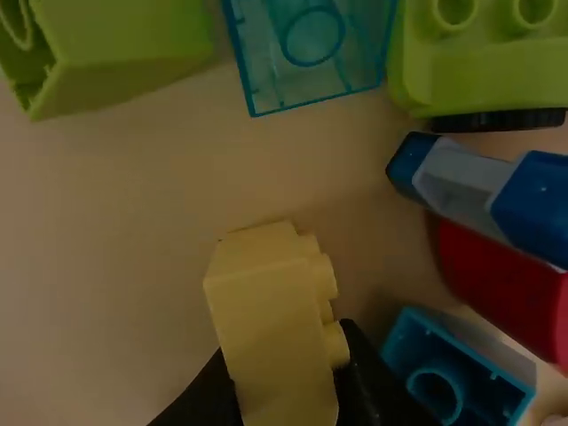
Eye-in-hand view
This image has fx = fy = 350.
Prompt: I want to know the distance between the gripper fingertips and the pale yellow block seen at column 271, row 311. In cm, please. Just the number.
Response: 3.5

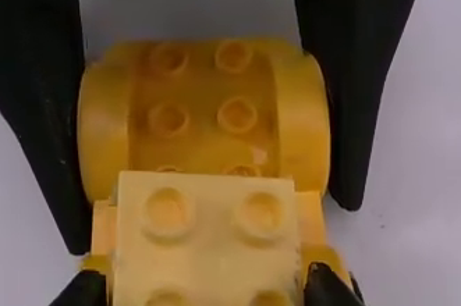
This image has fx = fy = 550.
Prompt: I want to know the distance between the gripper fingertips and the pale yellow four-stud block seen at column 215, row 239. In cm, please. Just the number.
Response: 1.2

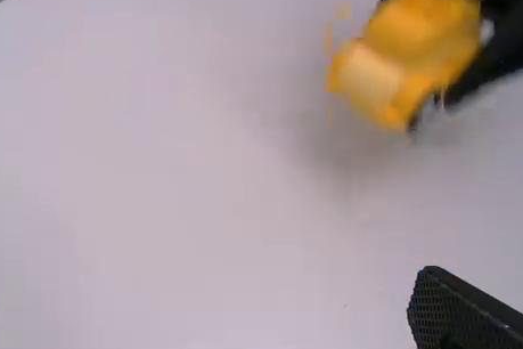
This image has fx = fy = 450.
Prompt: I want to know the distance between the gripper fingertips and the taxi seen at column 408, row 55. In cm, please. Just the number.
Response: 18.5

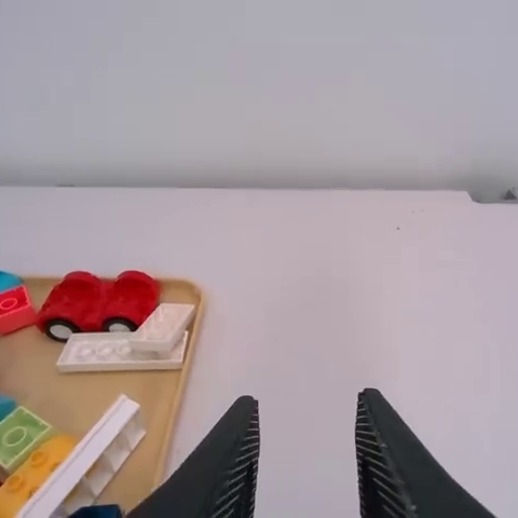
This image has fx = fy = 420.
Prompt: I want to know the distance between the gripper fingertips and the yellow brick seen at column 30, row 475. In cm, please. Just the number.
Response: 25.0

